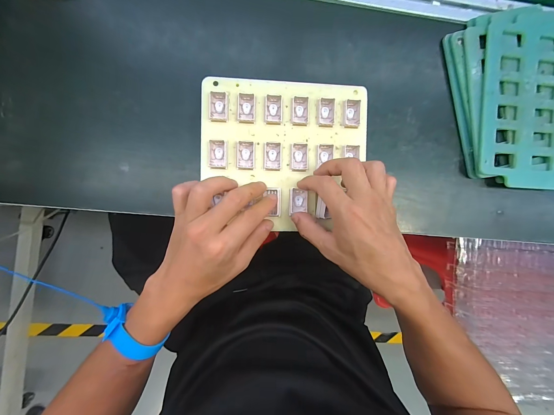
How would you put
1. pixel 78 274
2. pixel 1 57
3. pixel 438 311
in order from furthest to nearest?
pixel 78 274 > pixel 1 57 > pixel 438 311

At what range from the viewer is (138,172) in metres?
0.296

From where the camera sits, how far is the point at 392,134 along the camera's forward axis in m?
0.326

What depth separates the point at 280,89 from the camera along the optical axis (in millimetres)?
284

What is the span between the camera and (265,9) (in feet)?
1.009

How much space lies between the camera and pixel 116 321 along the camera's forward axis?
0.813 ft

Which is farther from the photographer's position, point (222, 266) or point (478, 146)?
point (478, 146)

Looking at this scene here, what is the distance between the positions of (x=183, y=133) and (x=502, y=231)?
0.456 meters

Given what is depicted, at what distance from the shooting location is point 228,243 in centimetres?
21.4

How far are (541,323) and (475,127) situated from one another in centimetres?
62.9

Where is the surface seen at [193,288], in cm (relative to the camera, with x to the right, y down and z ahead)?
(-8.0, 7.8, 22.8)

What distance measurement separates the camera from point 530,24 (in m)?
0.317

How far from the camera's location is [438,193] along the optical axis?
333 millimetres

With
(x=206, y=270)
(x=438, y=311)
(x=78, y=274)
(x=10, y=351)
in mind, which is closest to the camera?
(x=206, y=270)

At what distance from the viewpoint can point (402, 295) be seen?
226mm

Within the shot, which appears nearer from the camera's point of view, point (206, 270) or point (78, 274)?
point (206, 270)

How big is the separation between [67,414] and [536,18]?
2.367 ft

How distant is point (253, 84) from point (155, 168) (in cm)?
15.7

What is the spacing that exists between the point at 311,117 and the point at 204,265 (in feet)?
0.677

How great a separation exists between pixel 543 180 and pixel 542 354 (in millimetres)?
534

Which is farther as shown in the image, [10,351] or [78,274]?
[78,274]

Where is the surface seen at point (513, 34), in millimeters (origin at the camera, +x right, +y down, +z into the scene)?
(315, -231, 318)

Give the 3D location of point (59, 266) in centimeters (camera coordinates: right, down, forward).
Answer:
(-94.0, 25.6, 103.3)
